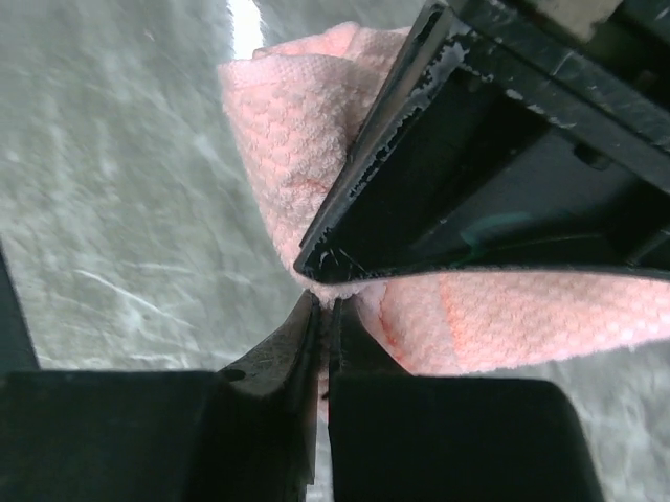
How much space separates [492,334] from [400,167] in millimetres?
90

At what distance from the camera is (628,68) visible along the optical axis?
0.209ft

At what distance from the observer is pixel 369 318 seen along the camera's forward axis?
0.458 ft

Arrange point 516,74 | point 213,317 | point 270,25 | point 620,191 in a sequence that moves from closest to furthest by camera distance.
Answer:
point 516,74
point 620,191
point 270,25
point 213,317

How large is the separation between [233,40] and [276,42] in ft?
0.05

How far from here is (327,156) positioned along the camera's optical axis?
113mm

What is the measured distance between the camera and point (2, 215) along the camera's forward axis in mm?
165

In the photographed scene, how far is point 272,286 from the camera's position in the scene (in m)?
0.17

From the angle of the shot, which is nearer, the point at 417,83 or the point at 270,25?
the point at 417,83

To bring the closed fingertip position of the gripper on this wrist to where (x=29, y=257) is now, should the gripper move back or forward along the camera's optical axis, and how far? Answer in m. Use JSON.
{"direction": "forward", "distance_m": 0.020}

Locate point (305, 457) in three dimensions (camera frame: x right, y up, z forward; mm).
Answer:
(-7, -37, 72)

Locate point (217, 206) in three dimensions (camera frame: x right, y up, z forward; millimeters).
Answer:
(-49, 16, 159)

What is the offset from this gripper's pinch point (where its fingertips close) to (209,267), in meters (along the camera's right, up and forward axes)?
(-0.049, 0.011, 0.017)

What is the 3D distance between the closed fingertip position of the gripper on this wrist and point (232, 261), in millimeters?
44

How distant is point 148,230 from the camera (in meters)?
0.16

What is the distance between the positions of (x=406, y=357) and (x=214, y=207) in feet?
0.30

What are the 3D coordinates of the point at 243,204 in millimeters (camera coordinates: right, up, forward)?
(-38, 17, 158)

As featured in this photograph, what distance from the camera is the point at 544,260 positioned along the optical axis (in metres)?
0.10

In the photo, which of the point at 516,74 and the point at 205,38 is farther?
the point at 205,38

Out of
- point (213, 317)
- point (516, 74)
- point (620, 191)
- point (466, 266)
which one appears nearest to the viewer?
point (516, 74)

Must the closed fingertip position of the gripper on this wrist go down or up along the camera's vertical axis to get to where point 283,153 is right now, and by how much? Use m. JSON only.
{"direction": "up", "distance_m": 0.045}

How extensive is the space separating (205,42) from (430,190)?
0.334 ft

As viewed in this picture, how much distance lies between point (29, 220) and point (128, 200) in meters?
0.04

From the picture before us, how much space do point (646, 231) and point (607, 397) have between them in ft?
0.38

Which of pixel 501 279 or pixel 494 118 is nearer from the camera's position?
pixel 494 118

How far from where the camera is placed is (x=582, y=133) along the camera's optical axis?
0.07 m

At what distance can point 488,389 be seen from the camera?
0.03 m
